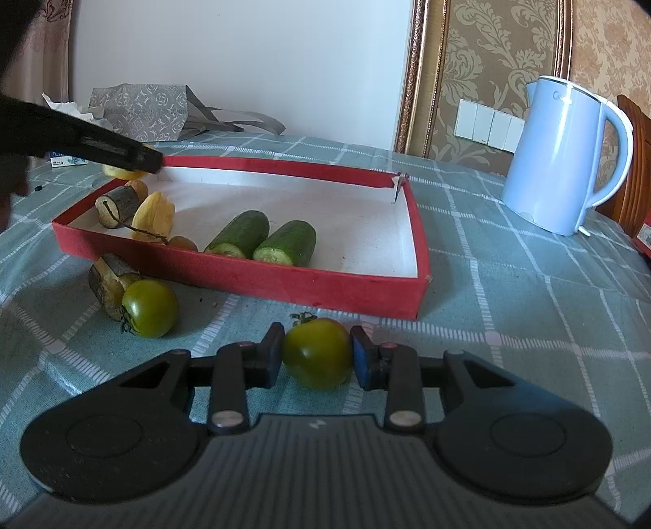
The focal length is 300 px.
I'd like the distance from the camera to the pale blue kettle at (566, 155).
Its depth is about 31.1 centimetres.

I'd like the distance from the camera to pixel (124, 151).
Its depth is about 12.7 centimetres.

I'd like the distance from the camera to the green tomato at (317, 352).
Its depth is about 12.0 centimetres.

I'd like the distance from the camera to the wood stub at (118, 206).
Its depth is about 24.2 centimetres.

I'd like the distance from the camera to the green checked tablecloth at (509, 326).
Its depth is about 19.2 centimetres.

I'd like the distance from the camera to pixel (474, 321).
Its depth is about 19.6 centimetres.

